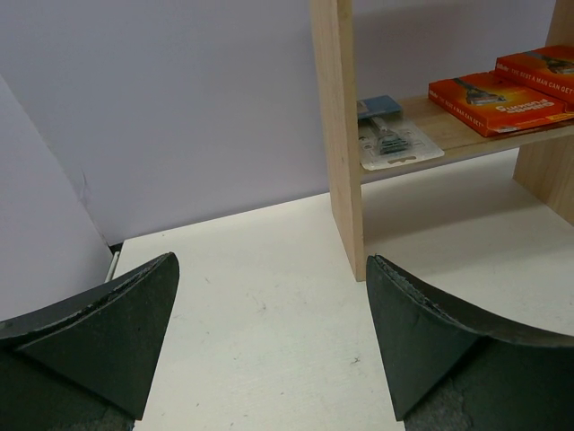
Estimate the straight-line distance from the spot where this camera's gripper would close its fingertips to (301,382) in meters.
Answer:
0.367

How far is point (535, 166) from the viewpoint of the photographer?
2.145ft

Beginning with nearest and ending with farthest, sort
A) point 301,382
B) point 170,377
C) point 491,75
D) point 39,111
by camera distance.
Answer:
1. point 301,382
2. point 170,377
3. point 491,75
4. point 39,111

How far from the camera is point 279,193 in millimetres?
783

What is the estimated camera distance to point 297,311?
0.553 metres

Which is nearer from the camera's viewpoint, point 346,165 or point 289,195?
point 346,165

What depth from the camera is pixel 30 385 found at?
6.4cm

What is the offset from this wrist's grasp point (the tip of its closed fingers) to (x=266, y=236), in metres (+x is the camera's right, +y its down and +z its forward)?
(-0.032, 0.017, 0.561)

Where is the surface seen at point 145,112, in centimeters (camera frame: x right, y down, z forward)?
(-25.3, -19.4, 63.6)

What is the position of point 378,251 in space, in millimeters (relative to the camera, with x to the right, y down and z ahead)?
(165, 57, 626)

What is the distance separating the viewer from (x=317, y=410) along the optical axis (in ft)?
1.404

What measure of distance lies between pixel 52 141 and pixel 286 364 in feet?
1.871

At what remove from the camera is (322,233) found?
691mm

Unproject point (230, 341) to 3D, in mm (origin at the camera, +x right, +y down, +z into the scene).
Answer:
(-81, 183, 528)

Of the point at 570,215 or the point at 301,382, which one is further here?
the point at 570,215

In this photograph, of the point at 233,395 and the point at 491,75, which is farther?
the point at 491,75

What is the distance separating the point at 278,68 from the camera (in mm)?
628

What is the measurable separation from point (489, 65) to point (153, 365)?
0.792 metres

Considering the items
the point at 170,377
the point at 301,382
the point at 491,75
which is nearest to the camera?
the point at 301,382

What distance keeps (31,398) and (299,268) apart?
22.37 inches

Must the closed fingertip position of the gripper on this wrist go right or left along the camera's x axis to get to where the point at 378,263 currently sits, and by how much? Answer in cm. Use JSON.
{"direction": "right", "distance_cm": 4.0}

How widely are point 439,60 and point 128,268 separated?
0.724 metres

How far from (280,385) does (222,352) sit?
0.340 ft

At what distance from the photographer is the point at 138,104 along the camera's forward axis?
627 mm

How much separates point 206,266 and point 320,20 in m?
0.454

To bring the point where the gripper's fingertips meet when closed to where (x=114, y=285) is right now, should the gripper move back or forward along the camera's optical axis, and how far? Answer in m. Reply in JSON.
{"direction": "back", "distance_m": 0.045}

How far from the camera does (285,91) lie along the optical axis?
654 mm
